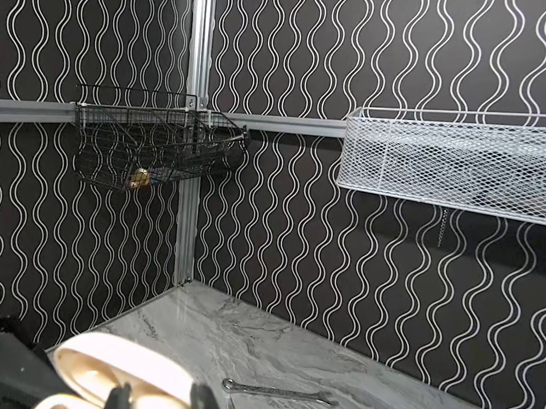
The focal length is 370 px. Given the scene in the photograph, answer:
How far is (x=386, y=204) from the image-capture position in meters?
0.773

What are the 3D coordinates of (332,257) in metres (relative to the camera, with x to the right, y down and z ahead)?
(0.108, 0.101, 0.824)

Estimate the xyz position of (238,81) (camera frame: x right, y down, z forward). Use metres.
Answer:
(-0.085, -0.265, 0.852)

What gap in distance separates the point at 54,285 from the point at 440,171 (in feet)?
2.126

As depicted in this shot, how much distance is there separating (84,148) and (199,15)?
1.372 ft

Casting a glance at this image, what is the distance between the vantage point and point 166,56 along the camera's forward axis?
30.16 inches

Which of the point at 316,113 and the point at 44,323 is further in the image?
the point at 316,113

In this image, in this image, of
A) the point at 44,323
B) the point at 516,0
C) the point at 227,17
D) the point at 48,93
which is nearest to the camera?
the point at 48,93

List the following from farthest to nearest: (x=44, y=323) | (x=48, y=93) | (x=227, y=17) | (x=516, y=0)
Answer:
(x=227, y=17), (x=516, y=0), (x=44, y=323), (x=48, y=93)

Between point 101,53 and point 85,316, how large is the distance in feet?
1.633

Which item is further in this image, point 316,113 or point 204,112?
point 204,112

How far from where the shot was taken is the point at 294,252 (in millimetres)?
854

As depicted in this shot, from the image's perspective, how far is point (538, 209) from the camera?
56.0 cm

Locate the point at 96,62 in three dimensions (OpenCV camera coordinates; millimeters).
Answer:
(-313, -243, 596)

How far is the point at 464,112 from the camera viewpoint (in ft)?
2.314

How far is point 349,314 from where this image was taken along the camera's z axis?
0.820 meters

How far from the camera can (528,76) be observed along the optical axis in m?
0.674

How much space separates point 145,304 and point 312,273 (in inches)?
14.63

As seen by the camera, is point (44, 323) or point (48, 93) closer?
point (48, 93)

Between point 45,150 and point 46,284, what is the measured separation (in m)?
0.237

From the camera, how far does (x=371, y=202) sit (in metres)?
0.781

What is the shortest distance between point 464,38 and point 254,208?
18.10 inches

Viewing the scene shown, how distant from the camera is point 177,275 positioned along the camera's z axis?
0.957 metres
